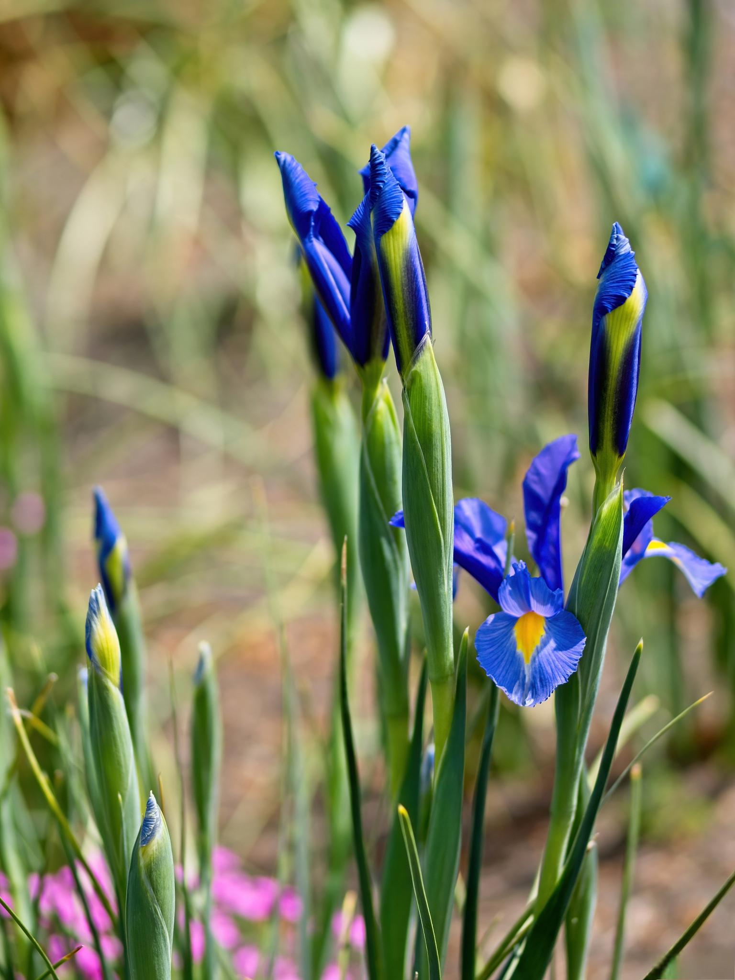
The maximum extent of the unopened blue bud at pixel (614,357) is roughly 6.8 centimeters.
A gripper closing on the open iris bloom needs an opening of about 8.4 centimeters.
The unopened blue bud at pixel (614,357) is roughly 1.2 centimeters across.
